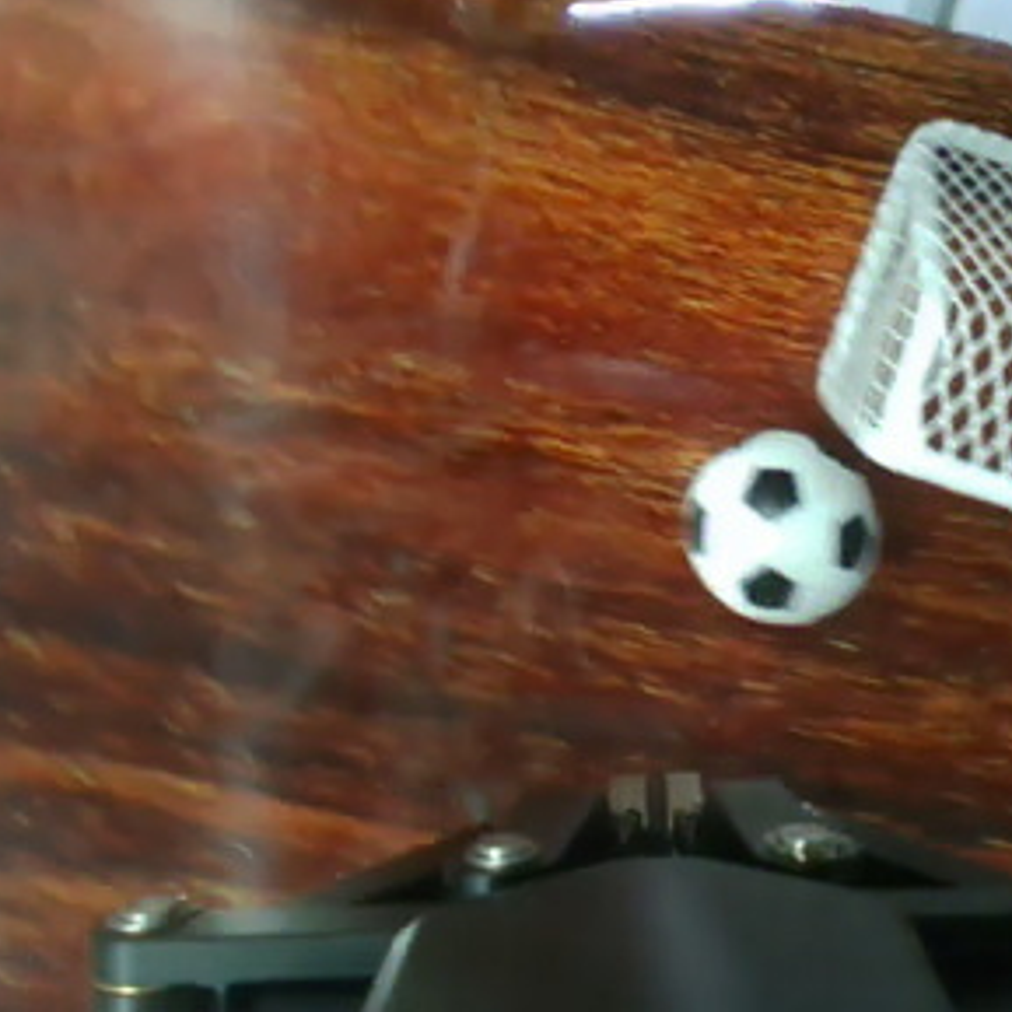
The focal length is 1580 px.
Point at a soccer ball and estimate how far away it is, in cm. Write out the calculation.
Pixel: (786, 537)
Endpoints: (702, 474), (860, 590)
Size in pixels = √((860 − 702)² + (590 − 474)²) = 196 px
Physical size ≈ 3.5 cm
Distance = focal length × physical size ÷ size in pixels = 1580 × 3.5 ÷ 196 = 28.2 cm
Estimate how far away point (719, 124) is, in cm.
30.6
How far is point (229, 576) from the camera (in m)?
0.310
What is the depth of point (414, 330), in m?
0.306
